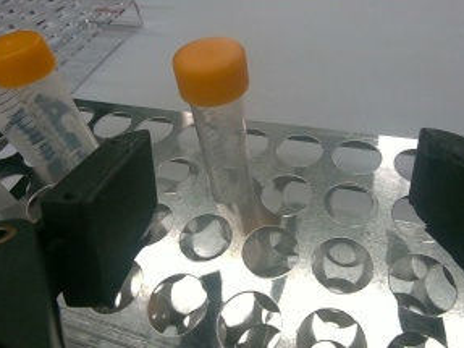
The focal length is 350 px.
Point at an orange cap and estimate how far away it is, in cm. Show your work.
Pixel: (209, 60)
Opposite edges: (177, 78), (246, 64)
Span in the image = √((246 − 177)² + (78 − 64)²) = 70 px
Actual span ≈ 2.0 cm
Distance = focal length × actual span ÷ span in the image = 350 × 2.0 ÷ 70 = 10.0 cm
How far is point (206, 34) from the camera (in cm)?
37.4
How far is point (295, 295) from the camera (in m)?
0.106
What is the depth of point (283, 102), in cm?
28.3
